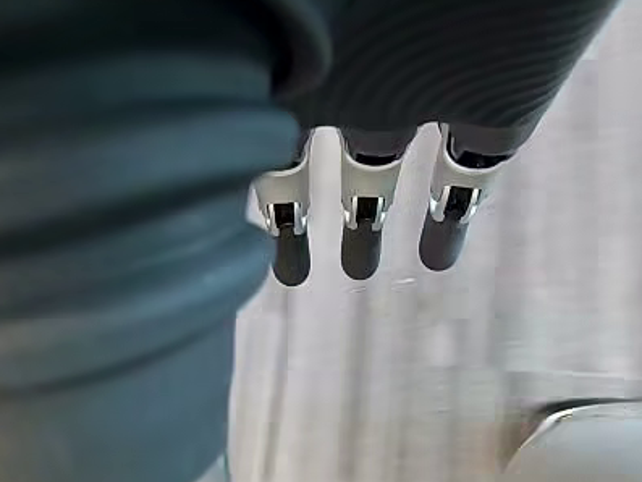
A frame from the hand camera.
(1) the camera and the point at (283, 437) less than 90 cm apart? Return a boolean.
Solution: True
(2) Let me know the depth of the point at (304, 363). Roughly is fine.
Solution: 65 cm
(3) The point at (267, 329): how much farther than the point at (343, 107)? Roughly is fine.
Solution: 61 cm
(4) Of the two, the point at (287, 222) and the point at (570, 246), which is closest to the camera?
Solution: The point at (287, 222)
